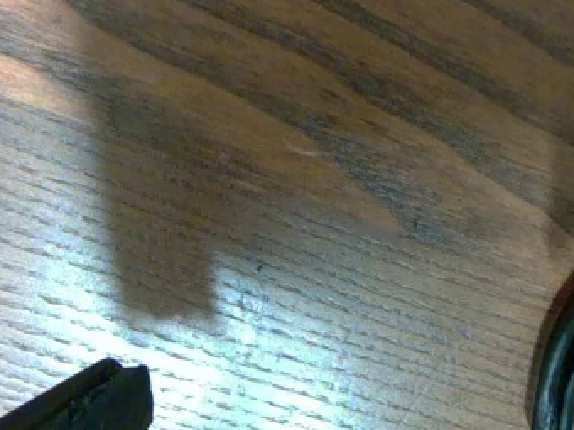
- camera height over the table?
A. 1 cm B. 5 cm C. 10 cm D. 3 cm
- C
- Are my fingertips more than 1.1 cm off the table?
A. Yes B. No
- A
